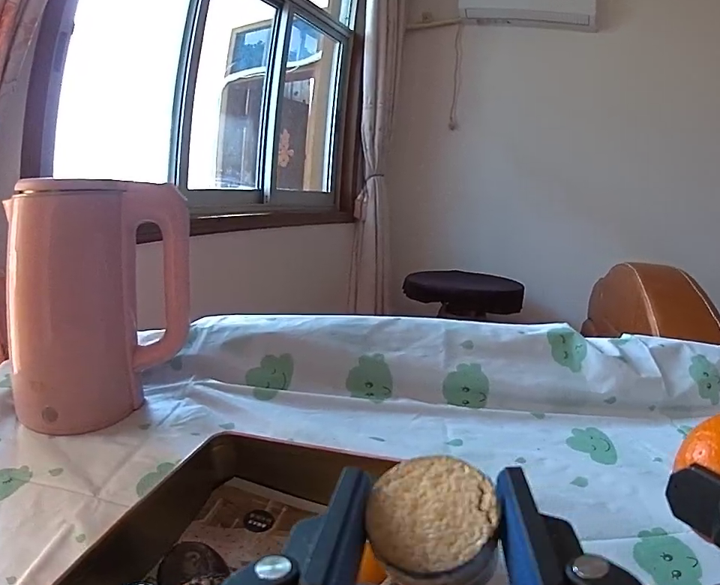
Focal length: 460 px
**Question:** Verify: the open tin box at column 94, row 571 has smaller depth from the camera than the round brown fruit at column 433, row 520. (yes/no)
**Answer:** no

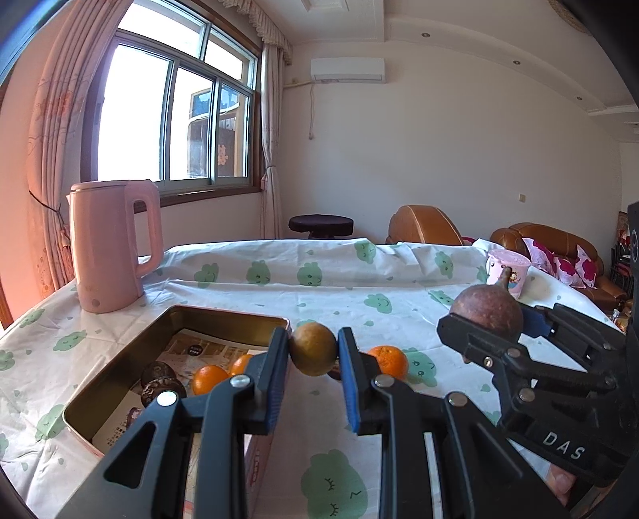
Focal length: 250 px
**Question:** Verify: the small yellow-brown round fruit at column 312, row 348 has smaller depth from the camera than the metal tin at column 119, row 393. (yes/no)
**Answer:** yes

